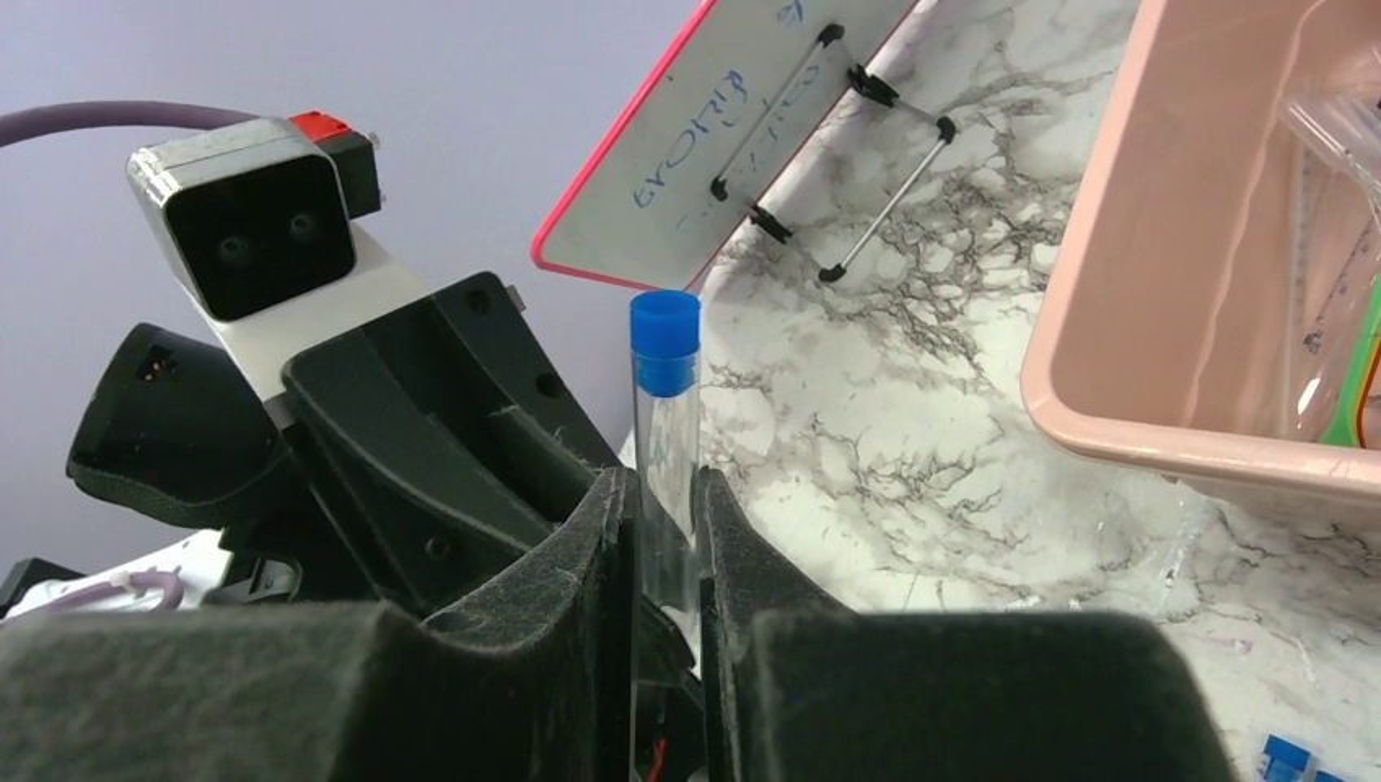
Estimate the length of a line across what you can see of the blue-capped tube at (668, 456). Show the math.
Actual span ~ 1.2 cm
Edge pixels: (637, 456), (699, 456)
Span in the image = 699 - 637 = 62 px
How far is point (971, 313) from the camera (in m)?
0.473
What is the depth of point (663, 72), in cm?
40.5
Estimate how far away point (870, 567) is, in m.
0.455
